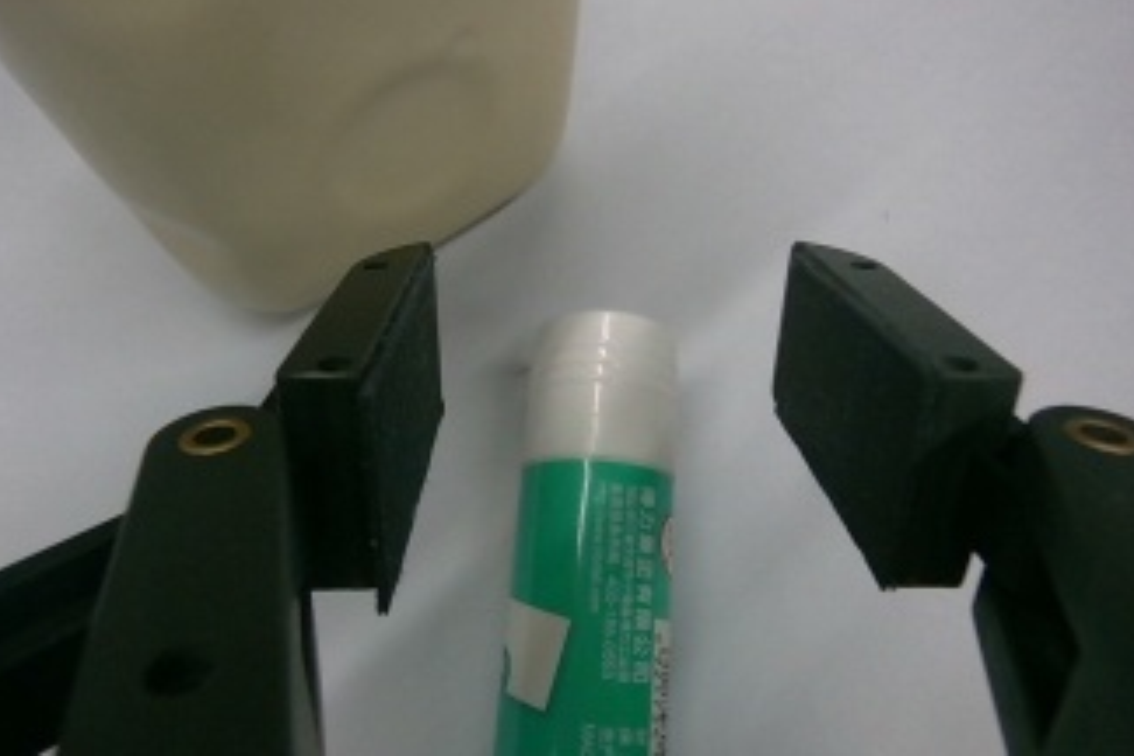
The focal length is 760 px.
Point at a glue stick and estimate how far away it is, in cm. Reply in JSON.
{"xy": [586, 694], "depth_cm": 10.2}
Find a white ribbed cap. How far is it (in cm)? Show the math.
Location: (600, 404)
Edge pixels: (598, 458), (610, 311)
Apparent size = √((610 − 598)² + (458 − 311)²) = 147 px
Physical size ≈ 2.5 cm
Distance from the camera = focal length × physical size / apparent size = 760 × 2.5 / 147 = 12.9 cm
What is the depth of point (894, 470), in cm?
8.1
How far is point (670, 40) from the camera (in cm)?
18.6
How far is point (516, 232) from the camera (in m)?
0.163
